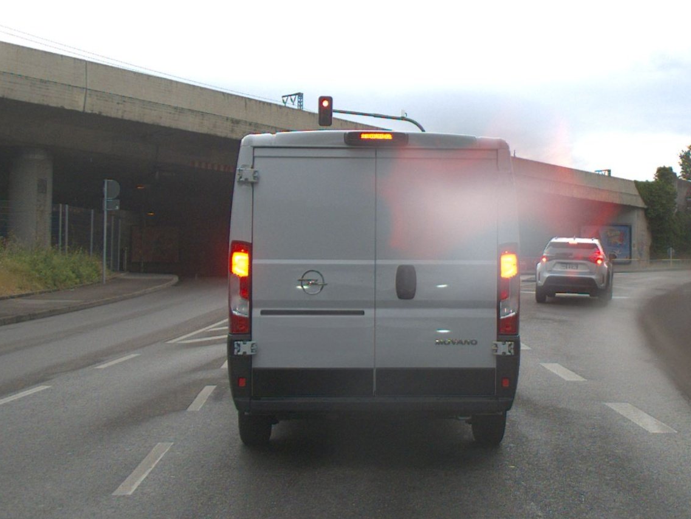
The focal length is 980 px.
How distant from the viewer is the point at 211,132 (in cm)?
3959

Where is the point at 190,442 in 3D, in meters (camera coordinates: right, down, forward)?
(-1.18, 1.33, 7.65)

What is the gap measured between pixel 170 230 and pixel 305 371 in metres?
68.8

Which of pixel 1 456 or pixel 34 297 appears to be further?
pixel 34 297

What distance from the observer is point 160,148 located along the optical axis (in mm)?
40814

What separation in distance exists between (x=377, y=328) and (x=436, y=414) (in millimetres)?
1112

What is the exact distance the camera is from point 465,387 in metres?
6.69

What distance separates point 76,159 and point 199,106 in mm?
6143

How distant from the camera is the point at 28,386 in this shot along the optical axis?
10584 millimetres

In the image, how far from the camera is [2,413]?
8995 millimetres

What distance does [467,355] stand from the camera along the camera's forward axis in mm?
6649

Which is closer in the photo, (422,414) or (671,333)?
(422,414)

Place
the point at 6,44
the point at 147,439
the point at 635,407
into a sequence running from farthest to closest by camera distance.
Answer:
the point at 6,44 > the point at 635,407 > the point at 147,439

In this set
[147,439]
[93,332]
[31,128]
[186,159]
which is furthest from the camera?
[186,159]

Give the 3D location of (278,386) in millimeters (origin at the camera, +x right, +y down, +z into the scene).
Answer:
(-451, 806, 6646)

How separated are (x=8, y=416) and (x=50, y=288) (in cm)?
1853

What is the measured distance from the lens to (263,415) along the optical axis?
6.63 m

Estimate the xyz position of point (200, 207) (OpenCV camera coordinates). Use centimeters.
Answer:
(-957, -328, 6572)

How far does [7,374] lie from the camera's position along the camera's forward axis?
11.6 m

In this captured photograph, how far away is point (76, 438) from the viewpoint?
7.83 metres

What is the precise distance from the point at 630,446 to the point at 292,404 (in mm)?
2648

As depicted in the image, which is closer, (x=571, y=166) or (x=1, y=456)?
(x=1, y=456)

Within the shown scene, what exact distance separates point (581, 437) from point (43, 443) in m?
4.11
